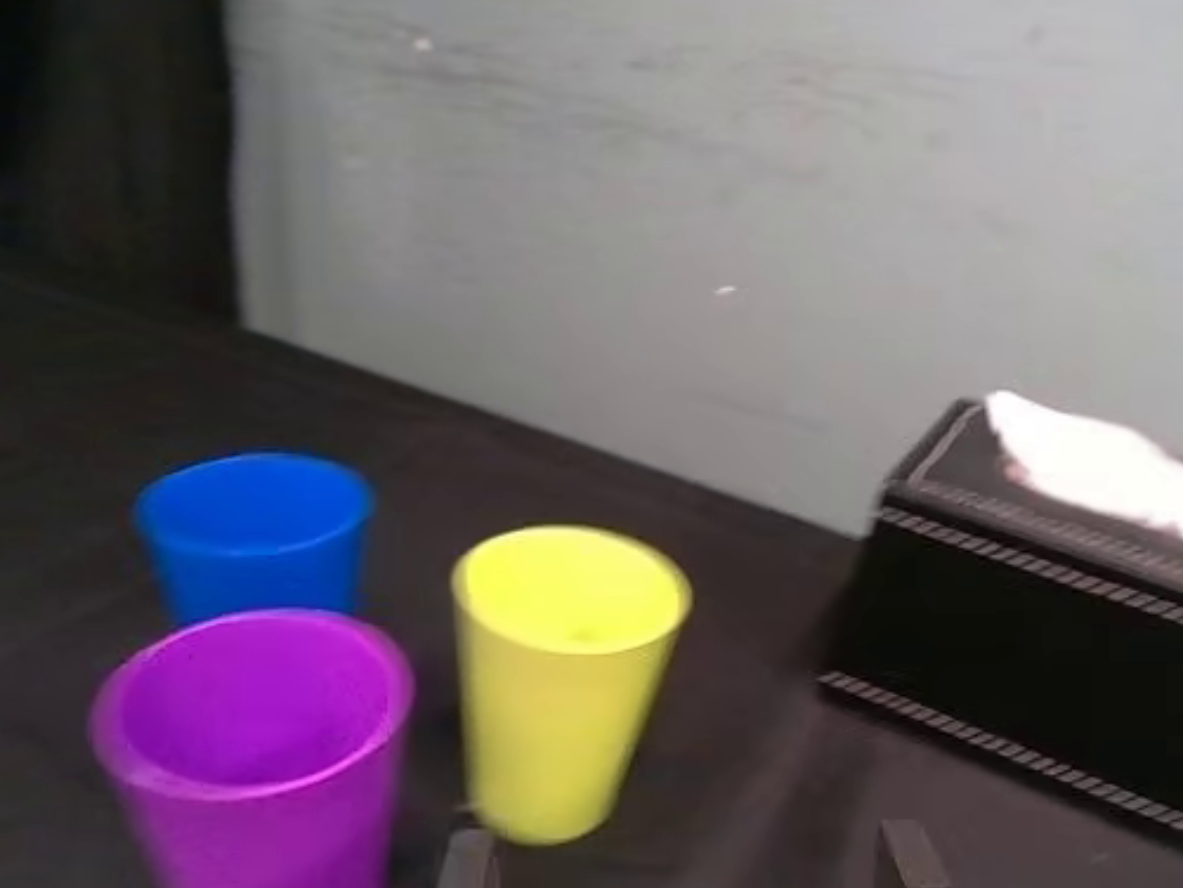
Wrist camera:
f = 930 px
Determine the physical width of the yellow-green cup at (x=567, y=612). Measure in cm. Answer in JSON.
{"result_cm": 5.6}
